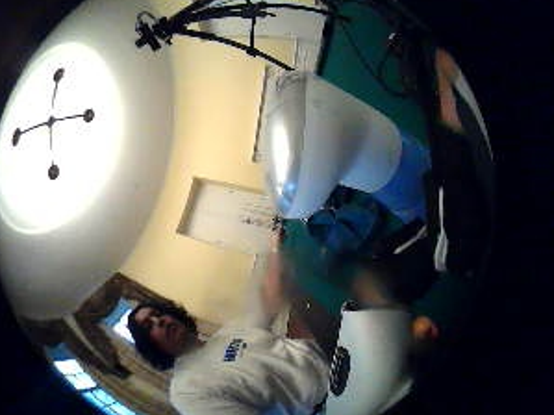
> Check if pixel x=360, y=213 is closer to camera than pixel x=215, y=232.
yes
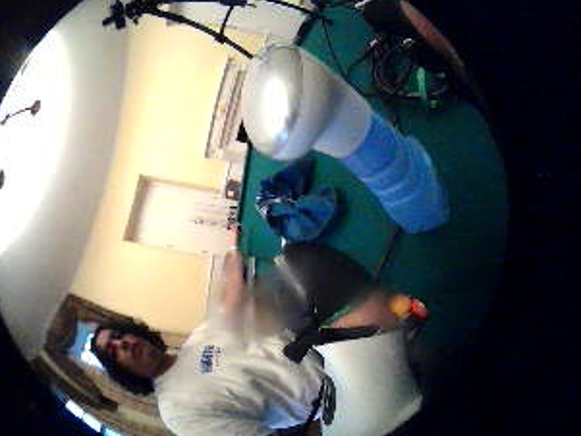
> Check if pixel x=377, y=255 is closer to camera than pixel x=232, y=145.
yes
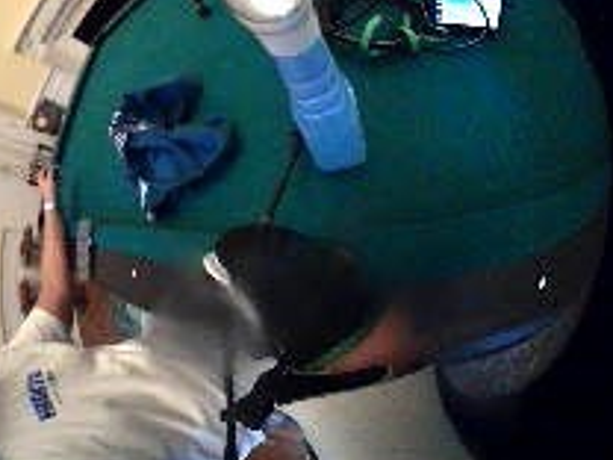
> Check if pixel x=78, y=89 is closer to camera than pixel x=263, y=28.
no
